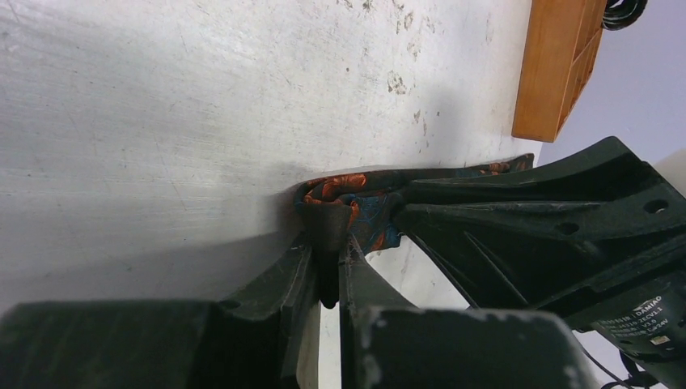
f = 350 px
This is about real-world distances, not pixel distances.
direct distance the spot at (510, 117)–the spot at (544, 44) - 8 centimetres
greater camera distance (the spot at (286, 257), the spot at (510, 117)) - the spot at (510, 117)
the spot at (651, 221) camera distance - 14 centimetres
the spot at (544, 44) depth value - 38 centimetres
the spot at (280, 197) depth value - 14 centimetres
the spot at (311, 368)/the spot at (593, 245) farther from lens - the spot at (593, 245)
